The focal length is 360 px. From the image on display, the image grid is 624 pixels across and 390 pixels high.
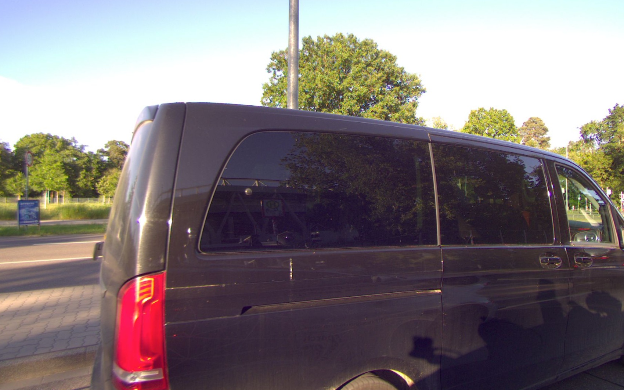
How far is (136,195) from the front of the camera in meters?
1.21

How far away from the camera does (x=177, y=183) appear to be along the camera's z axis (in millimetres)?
1407

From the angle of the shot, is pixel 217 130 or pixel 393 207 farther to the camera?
pixel 393 207

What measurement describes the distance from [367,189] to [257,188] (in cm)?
53

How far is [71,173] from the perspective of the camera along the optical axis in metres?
1.16

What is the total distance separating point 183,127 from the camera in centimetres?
149

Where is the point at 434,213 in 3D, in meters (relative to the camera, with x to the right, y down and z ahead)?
(0.65, 0.09, 1.89)

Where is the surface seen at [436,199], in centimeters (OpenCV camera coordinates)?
(67, 2, 191)

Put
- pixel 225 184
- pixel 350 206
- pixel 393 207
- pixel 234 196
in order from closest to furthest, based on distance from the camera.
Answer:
1. pixel 225 184
2. pixel 234 196
3. pixel 350 206
4. pixel 393 207

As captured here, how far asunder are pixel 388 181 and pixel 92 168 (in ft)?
3.66

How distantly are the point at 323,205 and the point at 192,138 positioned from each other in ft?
2.01

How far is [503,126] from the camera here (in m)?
72.5

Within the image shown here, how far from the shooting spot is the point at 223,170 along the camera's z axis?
4.32 ft

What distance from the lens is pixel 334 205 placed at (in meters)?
1.61

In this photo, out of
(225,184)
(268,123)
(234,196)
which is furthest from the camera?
(268,123)

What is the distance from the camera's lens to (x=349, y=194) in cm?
169

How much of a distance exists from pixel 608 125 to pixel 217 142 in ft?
322

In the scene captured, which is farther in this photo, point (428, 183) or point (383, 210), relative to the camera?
point (428, 183)

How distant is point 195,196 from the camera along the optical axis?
131 centimetres

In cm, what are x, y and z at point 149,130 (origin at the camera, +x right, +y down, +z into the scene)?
(-56, -22, 128)

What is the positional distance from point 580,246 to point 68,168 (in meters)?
3.18

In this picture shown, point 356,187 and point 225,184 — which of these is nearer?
point 225,184

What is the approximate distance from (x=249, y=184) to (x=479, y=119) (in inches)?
3261
